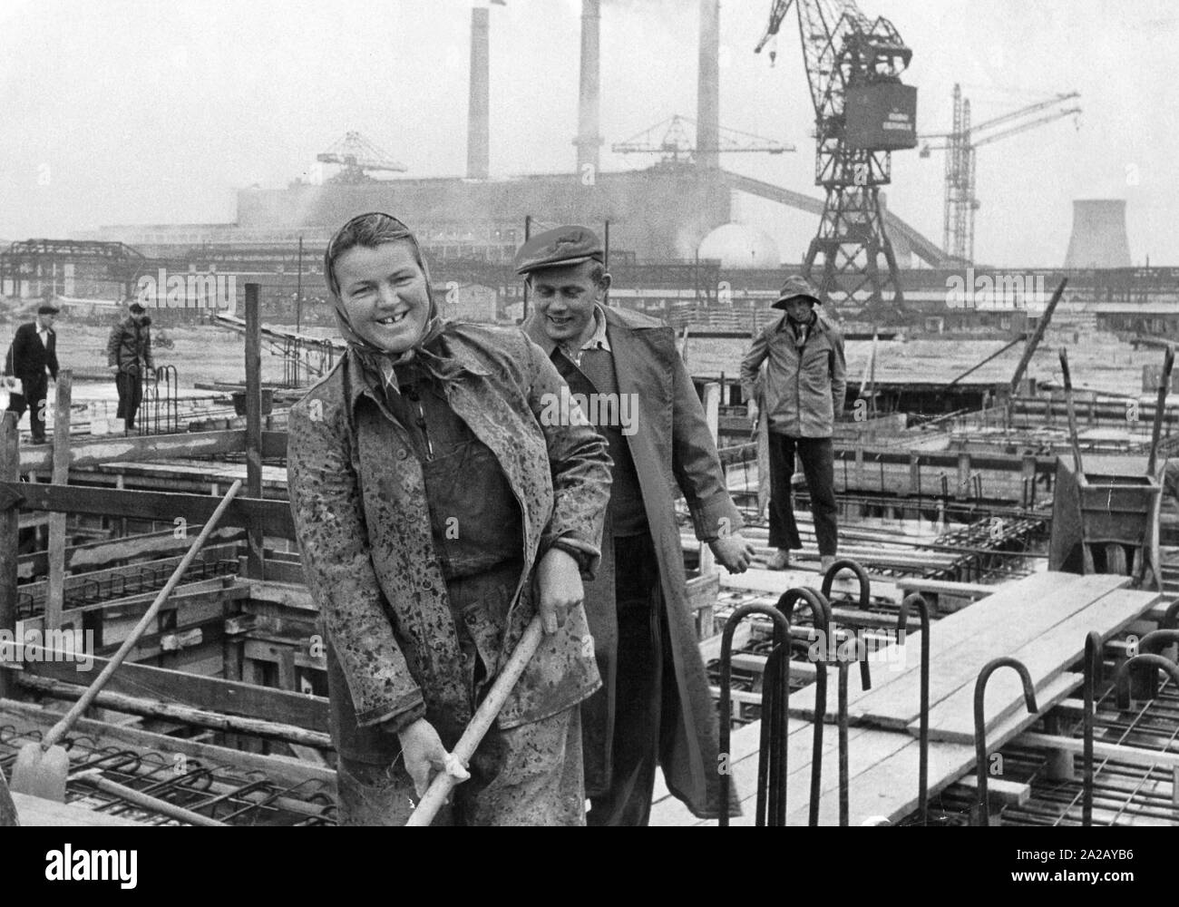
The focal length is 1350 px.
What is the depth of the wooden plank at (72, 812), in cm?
326.0
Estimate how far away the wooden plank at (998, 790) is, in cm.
447.7
